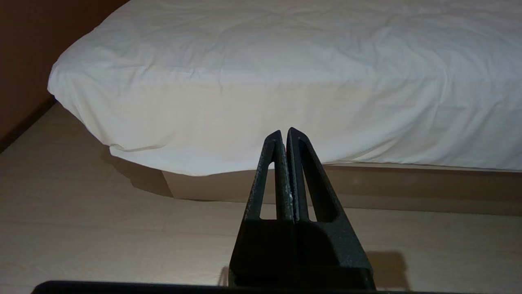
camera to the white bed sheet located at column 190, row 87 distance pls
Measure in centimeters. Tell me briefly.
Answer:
Roughly 56.0 centimeters.
